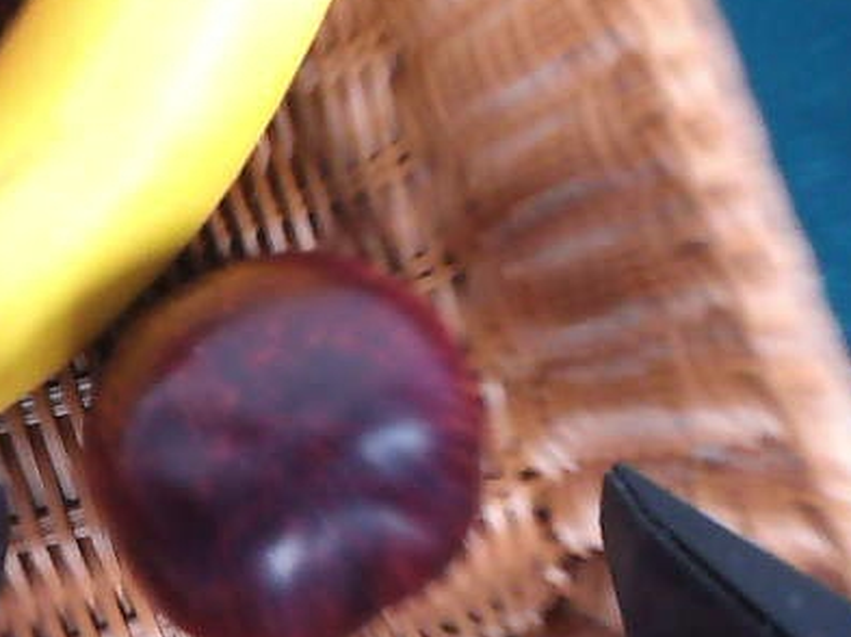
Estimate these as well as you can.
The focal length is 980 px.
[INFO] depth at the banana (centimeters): 14
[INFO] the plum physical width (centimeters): 6
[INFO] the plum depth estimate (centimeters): 13
